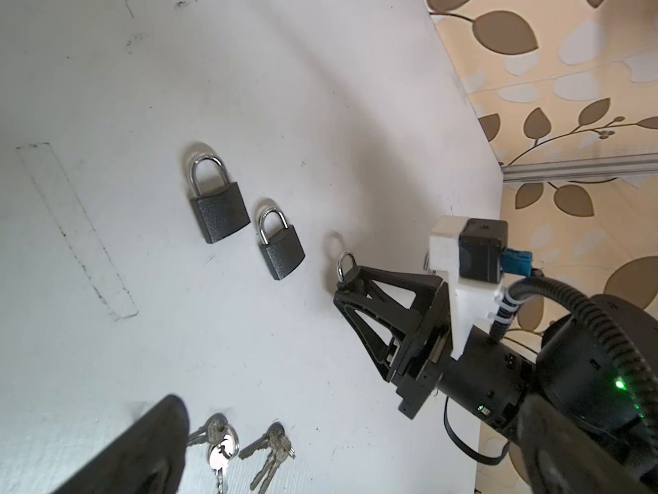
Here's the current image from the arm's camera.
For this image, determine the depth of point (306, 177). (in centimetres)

28.8 cm.

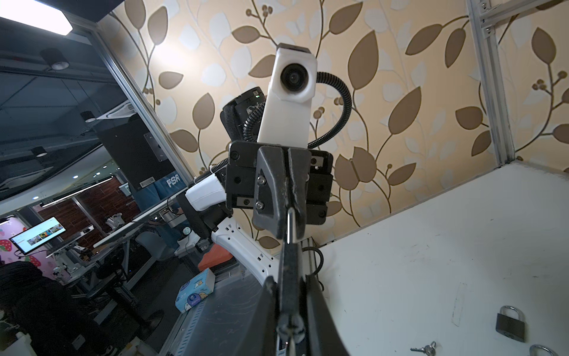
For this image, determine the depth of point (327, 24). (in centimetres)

60.0 cm.

